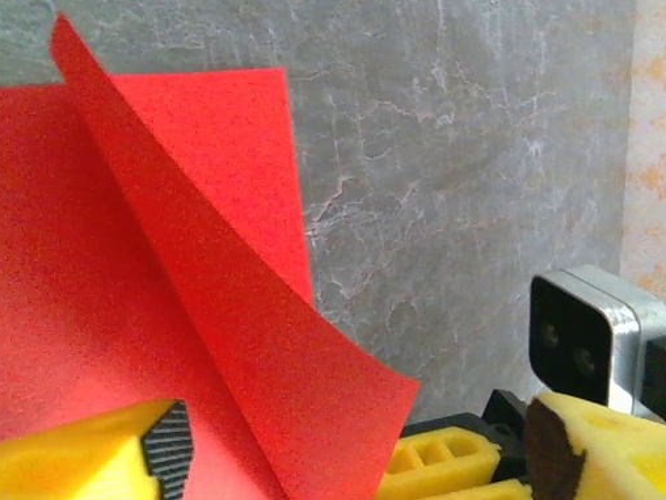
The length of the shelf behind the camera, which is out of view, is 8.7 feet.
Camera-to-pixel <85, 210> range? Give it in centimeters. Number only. 10.7
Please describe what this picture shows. The picture shows red sheets, one of them folded or curled over, on a grey marbled surface, with yellow and black gripper parts along the bottom and a silver and black device at the right.
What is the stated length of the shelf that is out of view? The stated length of the shelf is 8.7 feet.
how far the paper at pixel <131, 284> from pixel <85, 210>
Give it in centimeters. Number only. 1.9
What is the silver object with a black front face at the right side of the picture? It appears to be a small camera module with a silver casing.
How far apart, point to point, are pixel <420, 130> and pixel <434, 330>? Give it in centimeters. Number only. 9.0
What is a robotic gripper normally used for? A robotic gripper is normally used for grasping, holding and moving objects.
